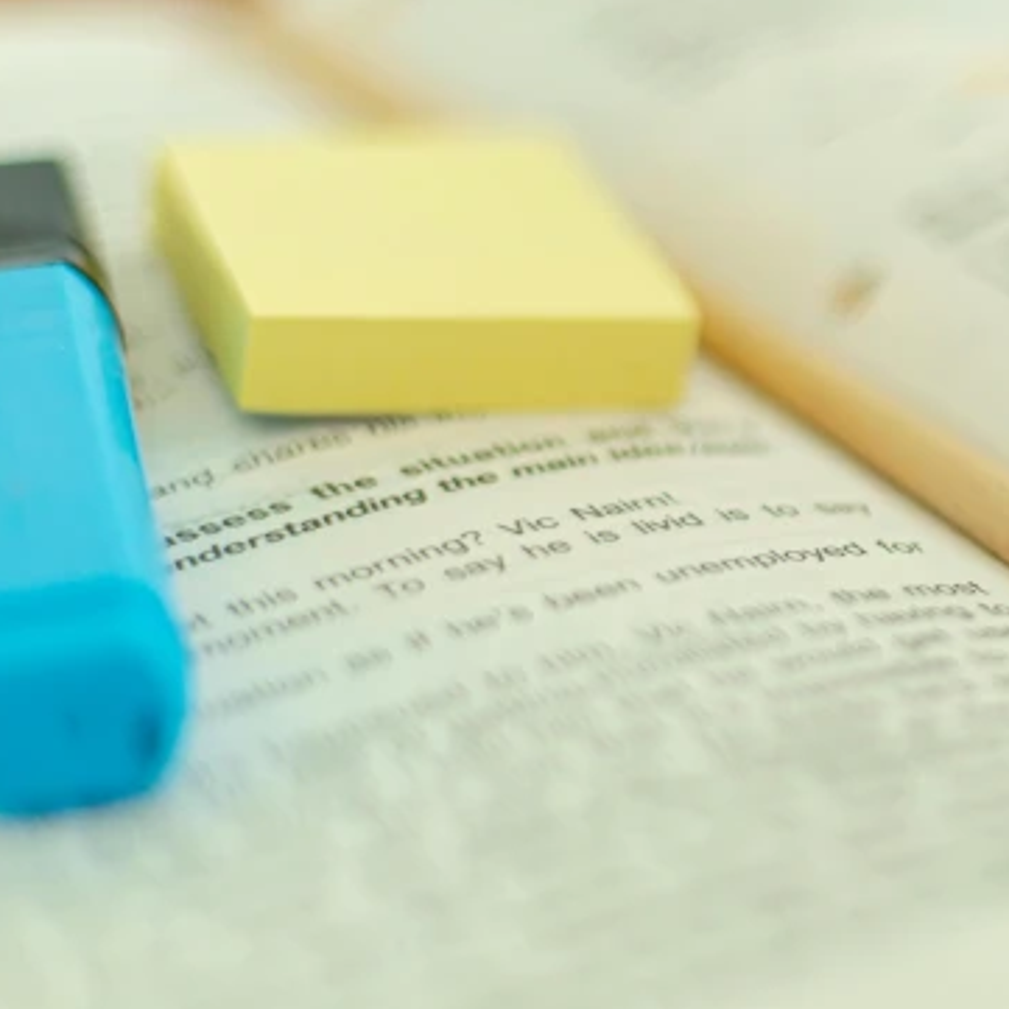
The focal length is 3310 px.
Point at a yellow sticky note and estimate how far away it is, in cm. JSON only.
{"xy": [420, 275], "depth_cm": 32.3}
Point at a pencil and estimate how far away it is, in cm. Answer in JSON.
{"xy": [811, 381], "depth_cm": 33.1}
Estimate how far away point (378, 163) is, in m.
0.346
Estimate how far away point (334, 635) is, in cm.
27.9
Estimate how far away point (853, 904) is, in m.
0.251
